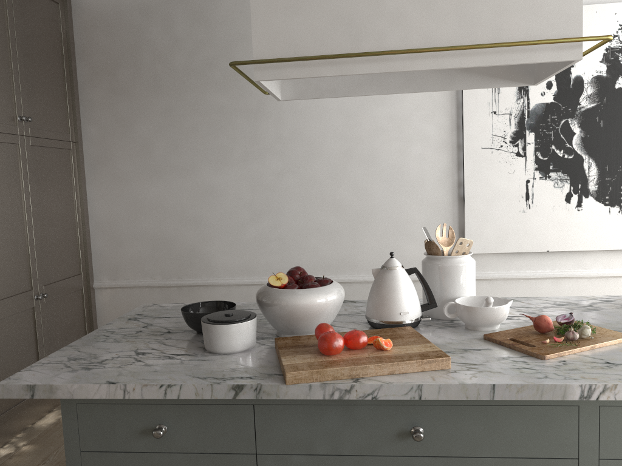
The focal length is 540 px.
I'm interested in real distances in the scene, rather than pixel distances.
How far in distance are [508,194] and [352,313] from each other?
1.55 m

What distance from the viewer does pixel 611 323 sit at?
162cm

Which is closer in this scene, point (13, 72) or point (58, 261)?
point (13, 72)

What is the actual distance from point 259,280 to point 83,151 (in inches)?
52.5

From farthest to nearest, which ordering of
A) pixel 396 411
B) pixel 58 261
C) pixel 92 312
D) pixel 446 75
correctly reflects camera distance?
pixel 92 312 → pixel 58 261 → pixel 446 75 → pixel 396 411

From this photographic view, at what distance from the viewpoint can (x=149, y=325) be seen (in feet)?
6.02

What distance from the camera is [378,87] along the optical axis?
1894 millimetres

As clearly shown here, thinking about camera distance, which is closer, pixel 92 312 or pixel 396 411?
pixel 396 411

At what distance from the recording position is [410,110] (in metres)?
3.05

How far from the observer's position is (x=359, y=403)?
1.33 m

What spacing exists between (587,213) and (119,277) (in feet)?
9.06

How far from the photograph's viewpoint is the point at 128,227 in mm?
3301

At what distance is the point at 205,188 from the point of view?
10.6 feet

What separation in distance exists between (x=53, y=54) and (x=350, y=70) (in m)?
2.27

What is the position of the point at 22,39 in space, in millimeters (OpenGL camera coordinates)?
(-1492, 1005, -2788)

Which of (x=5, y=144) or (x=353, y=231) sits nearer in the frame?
(x=5, y=144)

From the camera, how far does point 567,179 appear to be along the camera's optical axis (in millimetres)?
2953

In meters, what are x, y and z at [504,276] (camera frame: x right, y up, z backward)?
(1.10, -0.25, -3.07)

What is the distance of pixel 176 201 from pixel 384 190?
4.08 feet

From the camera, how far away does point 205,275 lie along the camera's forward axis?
10.8 feet

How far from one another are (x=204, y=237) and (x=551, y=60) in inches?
89.3

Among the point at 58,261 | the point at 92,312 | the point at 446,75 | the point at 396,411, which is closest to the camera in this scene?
the point at 396,411

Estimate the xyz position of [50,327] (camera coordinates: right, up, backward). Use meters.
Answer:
(-1.43, -0.52, -2.94)
